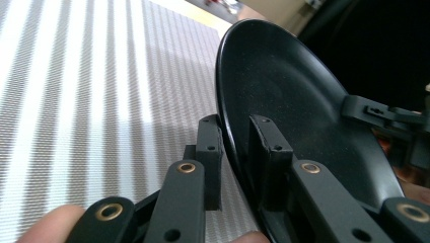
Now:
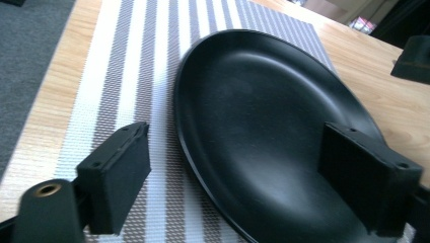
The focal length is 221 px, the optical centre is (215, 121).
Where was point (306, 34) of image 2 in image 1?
[210, 38]
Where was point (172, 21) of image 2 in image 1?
[63, 13]
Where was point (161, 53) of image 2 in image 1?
[44, 42]
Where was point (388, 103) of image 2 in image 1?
hidden
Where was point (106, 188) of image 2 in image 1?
on the gripper
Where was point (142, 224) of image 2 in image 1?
out of view
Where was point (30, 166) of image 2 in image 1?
out of view
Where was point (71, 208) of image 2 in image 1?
on the gripper
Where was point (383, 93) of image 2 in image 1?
hidden
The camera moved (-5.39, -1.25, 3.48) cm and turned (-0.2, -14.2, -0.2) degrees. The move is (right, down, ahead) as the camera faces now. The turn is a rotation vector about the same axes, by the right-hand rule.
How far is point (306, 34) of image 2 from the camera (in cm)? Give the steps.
Same point in image 1: (210, 38)
Lens distortion: small
Corrected for the turn = (210, 38) rotated by (0.2, 14.2, 0.2) degrees = (266, 35)
Disparity in x = 266 - 306 = -40 px
Pixels from centre = 266 - 215 = 51 px
Depth = (focal length × move right - pixels from centre × move ahead) / disparity = (221 × (-5.39) - 51 × 3.48) / (-40) = (-1191.19 - 177.48) / (-40) = -1368.67 / (-40) = 34.2 cm
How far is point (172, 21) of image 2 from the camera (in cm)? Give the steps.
Same point in image 1: (63, 13)
Lens distortion: small
Corrected for the turn = (63, 13) rotated by (0.2, 14.2, 0.2) degrees = (133, 25)
Disparity in x = 133 - 172 = -39 px
Pixels from centre = 133 - 215 = -82 px
Depth = (focal length × move right - pixels from centre × move ahead) / disparity = (221 × (-5.39) - (-82) × 3.48) / (-39) = (-1191.19 - (-285.36)) / (-39) = -905.83 / (-39) = 23.2 cm
